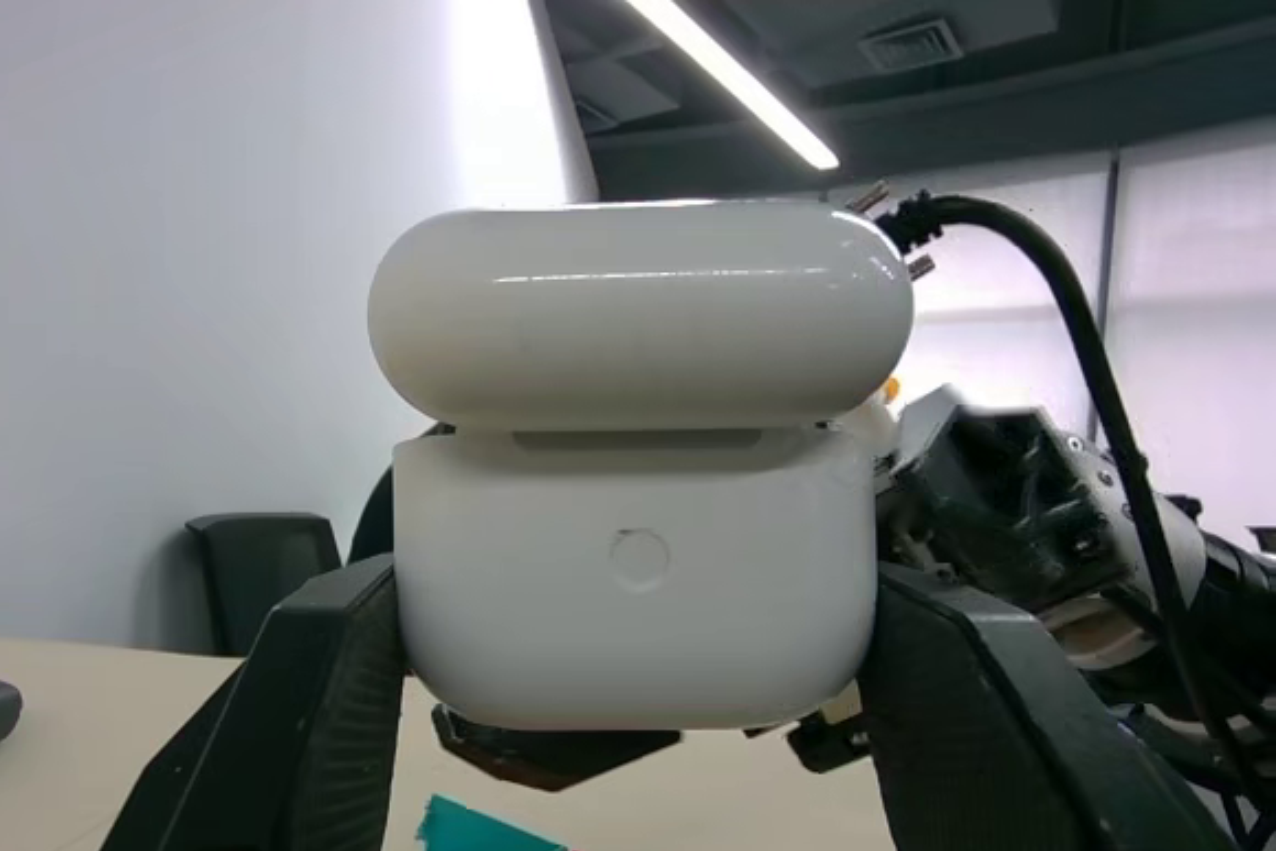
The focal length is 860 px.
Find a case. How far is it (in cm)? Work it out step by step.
Position in the image: (639, 462)
Edges: (637, 206), (652, 729)
Apparent span = √((652 - 637)² + (729 - 206)²) = 523 px
Physical span ≈ 5.1 cm
Distance = focal length × physical span / apparent span = 860 × 5.1 / 523 = 8.4 cm
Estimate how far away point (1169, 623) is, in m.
0.185
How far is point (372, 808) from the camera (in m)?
0.080
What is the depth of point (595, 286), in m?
0.076
